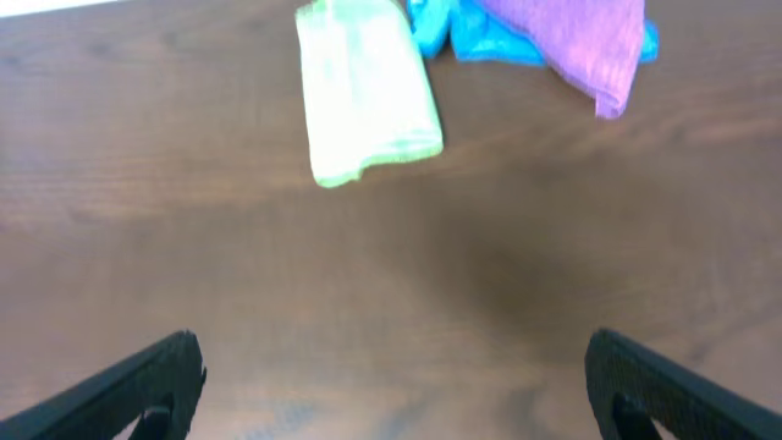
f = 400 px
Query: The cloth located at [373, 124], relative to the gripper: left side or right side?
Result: From what I can see, left.
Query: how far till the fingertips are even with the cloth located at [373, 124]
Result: Approx. 28.7 centimeters.
